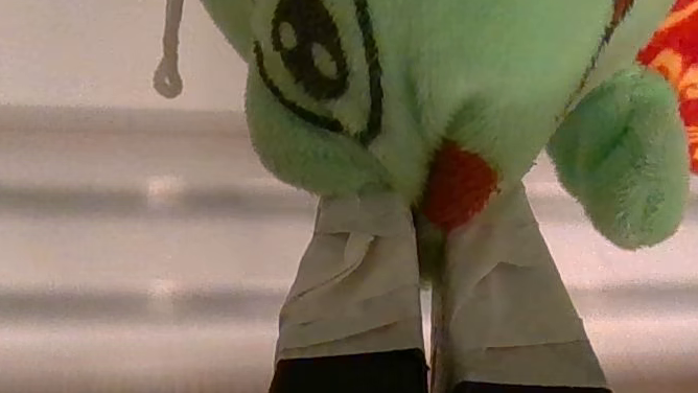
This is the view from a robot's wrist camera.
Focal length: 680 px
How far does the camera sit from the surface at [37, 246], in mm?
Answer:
259 mm.
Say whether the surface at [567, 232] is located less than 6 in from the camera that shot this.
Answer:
No.
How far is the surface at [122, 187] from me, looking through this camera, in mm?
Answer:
262 mm.
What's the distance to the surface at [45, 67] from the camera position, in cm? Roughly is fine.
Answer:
25 cm.
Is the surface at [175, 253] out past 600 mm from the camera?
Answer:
No.
